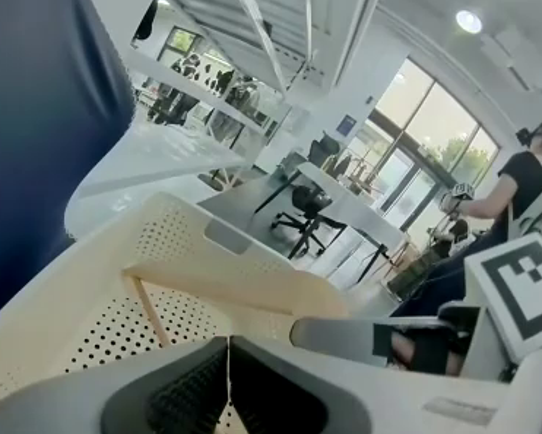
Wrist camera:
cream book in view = No.
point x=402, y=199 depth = 5.35 meters.
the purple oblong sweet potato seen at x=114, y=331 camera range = No purple oblong sweet potato visible.
